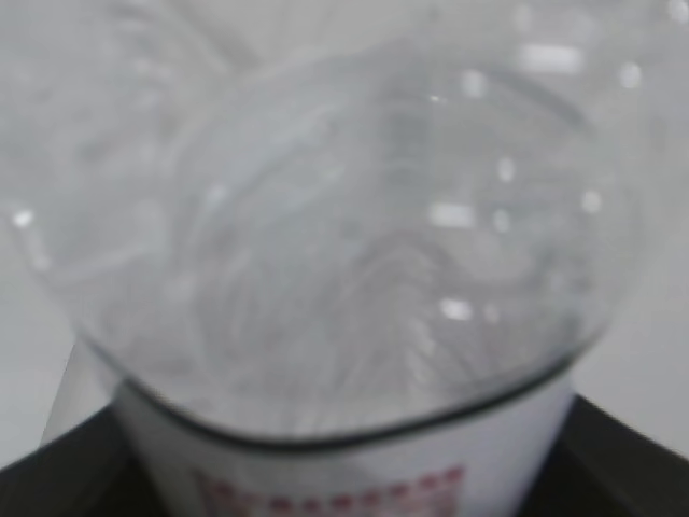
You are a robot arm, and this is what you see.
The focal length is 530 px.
**How much distance lies between pixel (x=619, y=438) and pixel (x=47, y=472), point to point?
(1) 144 millimeters (2) 22 millimeters (3) 77 millimeters (4) 41 millimeters**
(3) 77 millimeters

**Does pixel (x=8, y=324) fall at a range of less than 200 millimeters from the camera?
(1) Yes (2) No**
(2) No

**Please tell me the depth of pixel (x=38, y=357) as seen from the camera.
(1) 203 millimeters (2) 64 millimeters (3) 114 millimeters (4) 362 millimeters**
(4) 362 millimeters

**What's the camera depth reading for pixel (x=86, y=388)?
(1) 236 millimeters (2) 84 millimeters (3) 141 millimeters (4) 394 millimeters**
(4) 394 millimeters

